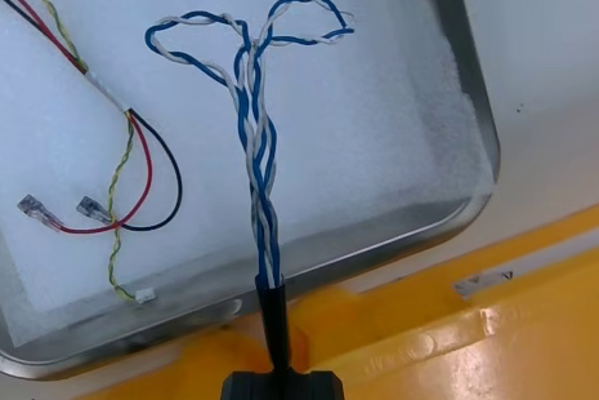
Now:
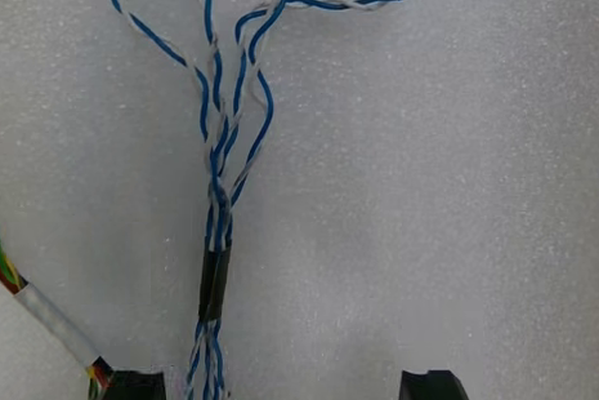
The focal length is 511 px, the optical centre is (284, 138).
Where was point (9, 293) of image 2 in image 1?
[81, 74]
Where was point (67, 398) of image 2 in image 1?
[117, 133]
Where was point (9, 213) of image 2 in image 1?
[76, 29]
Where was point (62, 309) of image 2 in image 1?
[108, 79]
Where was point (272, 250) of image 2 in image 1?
[208, 32]
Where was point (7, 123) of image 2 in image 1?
out of view
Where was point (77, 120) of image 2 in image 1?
out of view
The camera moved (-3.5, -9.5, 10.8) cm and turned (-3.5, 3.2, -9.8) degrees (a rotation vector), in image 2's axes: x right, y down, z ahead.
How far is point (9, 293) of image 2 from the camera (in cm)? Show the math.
Same point in image 1: (81, 74)
Lens distortion: small
Corrected for the turn = (81, 74) rotated by (3.5, -3.2, 9.8) degrees = (62, 3)
Parallax in y = 3 - 293 = -290 px
Pixels from centre = 3 - 138 = -135 px
Depth = (focal length * move down - pixels from centre * move ahead) / parallax = (511 * (-9.5) - (-135) * 10.8) / (-290) = (-4854.5 - (-1458)) / (-290) = -3396.5 / (-290) = 11.7 cm
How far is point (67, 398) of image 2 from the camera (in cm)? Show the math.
Same point in image 1: (117, 133)
Lens distortion: small
Corrected for the turn = (117, 133) rotated by (3.5, -3.2, 9.8) degrees = (90, 70)
Parallax in y = 70 - 398 = -328 px
Pixels from centre = 70 - 138 = -68 px
Depth = (focal length * move down - pixels from centre * move ahead) / parallax = (511 * (-9.5) - (-68) * 10.8) / (-328) = (-4854.5 - (-734.4)) / (-328) = -4120.1 / (-328) = 12.6 cm
